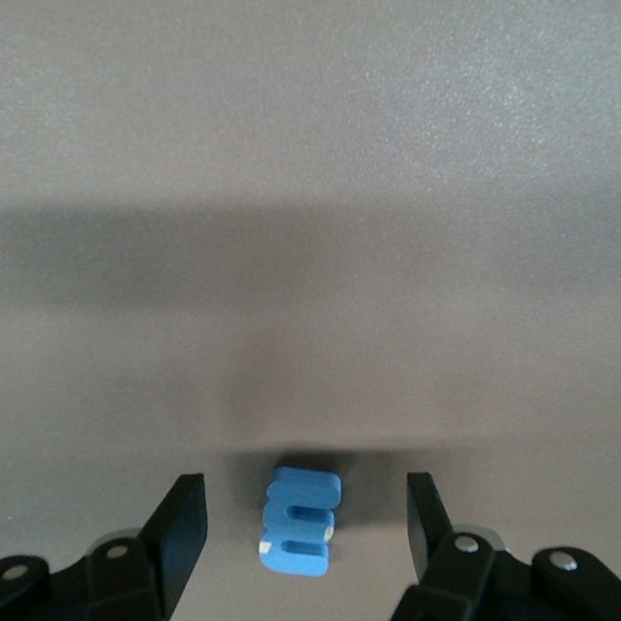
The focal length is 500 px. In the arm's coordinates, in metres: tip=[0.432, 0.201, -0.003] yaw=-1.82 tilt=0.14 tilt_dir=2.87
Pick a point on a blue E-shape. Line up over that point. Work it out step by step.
Blue E-shape: pixel (299, 522)
Spot straight below the gripper: (305, 494)
Error right in the image ≈ -0.002 m
Error up in the image ≈ -0.004 m
Image right, in the arm's axes = (cos(yaw), sin(yaw)) = (cos(-1.82), sin(-1.82)) = (-0.247, -0.969)
Image up, in the arm's axes = (-sin(yaw), cos(yaw)) = (0.969, -0.247)
Move = error right · image right + error up · image up = -0.002 · (-0.247, -0.969) + (-0.004) · (0.969, -0.247) = (-0.003, 0.003) m
New position = tip + move = (0.432, 0.201) + (-0.003, 0.003) = (0.429, 0.204) m
Distance to move = √((-0.003)² + 0.003²) = 0.004 m
Lined up to begin with (within 0.02 m)? 0.004 < 0.02, so yes
